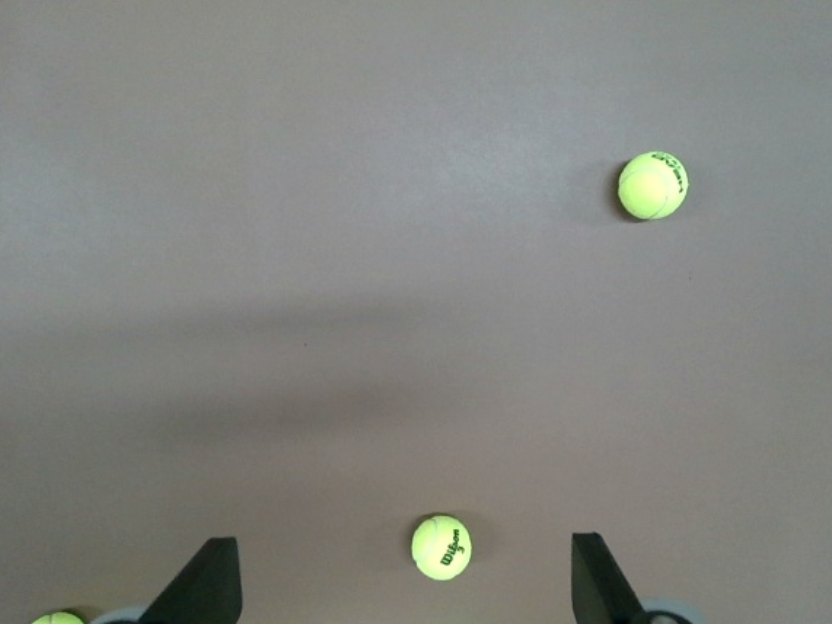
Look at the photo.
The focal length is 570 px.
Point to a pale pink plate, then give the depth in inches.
can't see any pale pink plate

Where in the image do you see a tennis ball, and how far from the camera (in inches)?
<440, 547>, 24 in

